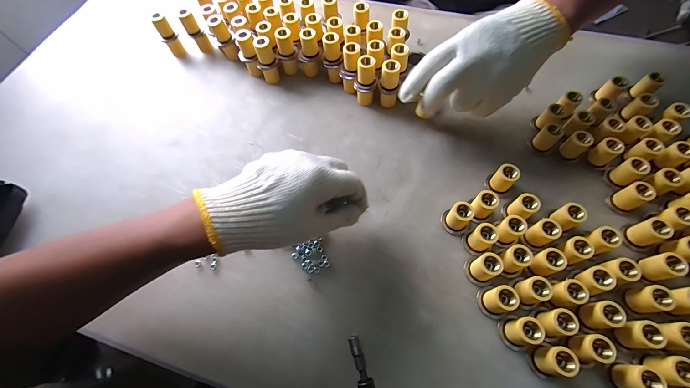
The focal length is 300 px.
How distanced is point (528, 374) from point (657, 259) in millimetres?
168

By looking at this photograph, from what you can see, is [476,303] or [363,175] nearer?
[476,303]

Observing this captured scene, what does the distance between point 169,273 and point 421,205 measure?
0.942ft

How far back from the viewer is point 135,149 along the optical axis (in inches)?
15.87

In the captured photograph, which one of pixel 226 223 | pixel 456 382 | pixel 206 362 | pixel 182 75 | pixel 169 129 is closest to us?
pixel 226 223

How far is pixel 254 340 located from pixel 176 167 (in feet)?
0.782

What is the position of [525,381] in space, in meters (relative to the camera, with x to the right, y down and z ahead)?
(0.163, 0.170, 0.272)

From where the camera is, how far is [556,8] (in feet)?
1.018

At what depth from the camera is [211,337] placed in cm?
30.2

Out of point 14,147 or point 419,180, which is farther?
point 14,147

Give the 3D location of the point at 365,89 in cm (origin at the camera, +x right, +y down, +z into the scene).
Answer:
(2.7, -13.9, 39.8)

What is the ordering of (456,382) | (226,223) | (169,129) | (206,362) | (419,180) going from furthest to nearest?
(169,129) > (419,180) > (206,362) > (456,382) > (226,223)

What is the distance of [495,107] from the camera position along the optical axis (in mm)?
332

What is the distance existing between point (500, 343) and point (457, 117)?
0.270m

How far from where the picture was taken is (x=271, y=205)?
0.235 m

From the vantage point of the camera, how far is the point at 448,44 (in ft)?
1.026

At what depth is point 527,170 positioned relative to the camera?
369 mm

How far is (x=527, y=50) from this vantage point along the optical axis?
1.001 feet

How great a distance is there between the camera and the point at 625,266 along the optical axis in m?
0.284

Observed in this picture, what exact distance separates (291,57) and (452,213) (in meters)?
0.314

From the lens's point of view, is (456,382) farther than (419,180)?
No

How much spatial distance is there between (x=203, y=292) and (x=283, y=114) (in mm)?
252

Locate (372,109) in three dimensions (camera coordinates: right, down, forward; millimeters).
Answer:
(38, -118, 421)
